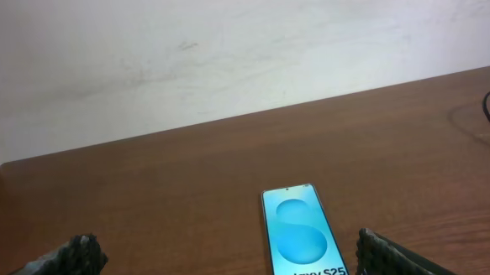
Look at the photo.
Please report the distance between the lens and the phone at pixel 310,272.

about 10.1 inches

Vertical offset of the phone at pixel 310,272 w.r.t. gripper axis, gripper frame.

down: 5.6 inches

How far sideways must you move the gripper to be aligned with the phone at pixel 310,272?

right: 3.0 inches

